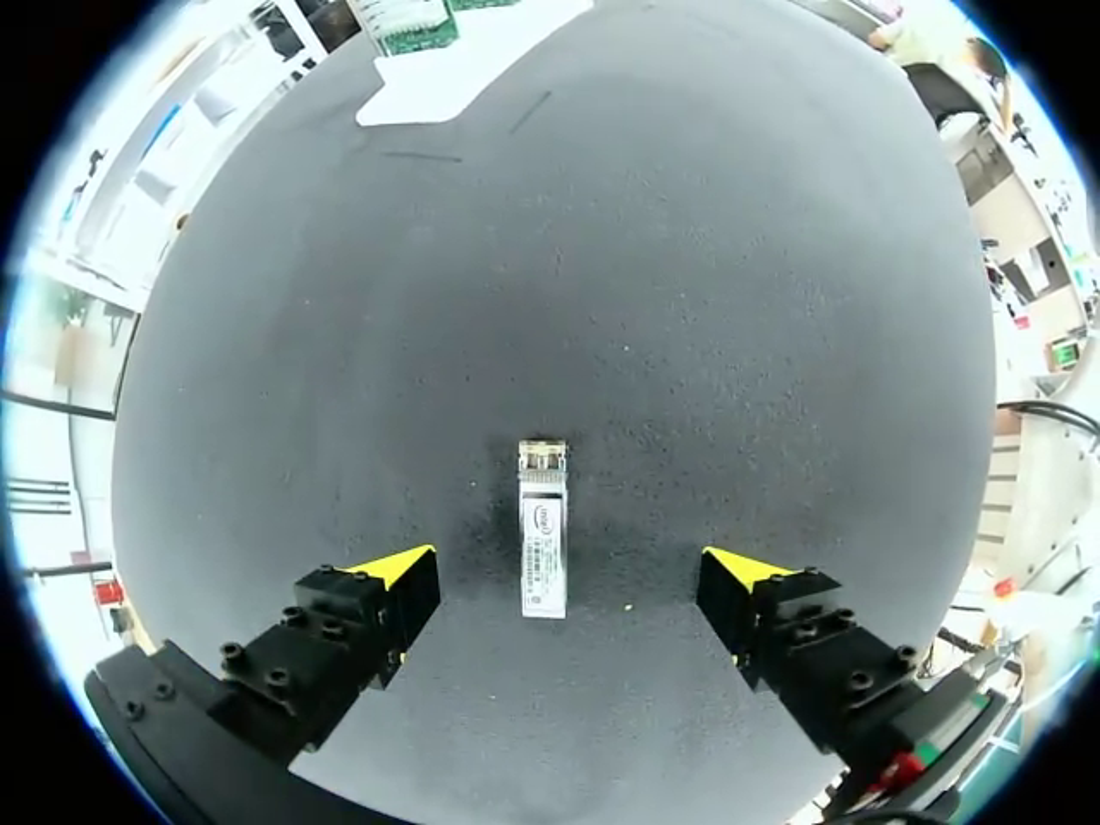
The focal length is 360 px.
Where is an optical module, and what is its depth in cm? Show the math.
Location: (545, 550)
Endpoints: (519, 530), (566, 529)
Span in the image = √((566 - 519)² + (530 - 529)²) = 47 px
Real span ≈ 1.4 cm
Distance = focal length × real span / span in the image = 360 × 1.4 / 47 = 10.7 cm
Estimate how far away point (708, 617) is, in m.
0.090
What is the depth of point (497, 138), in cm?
13.0
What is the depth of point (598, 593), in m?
0.106
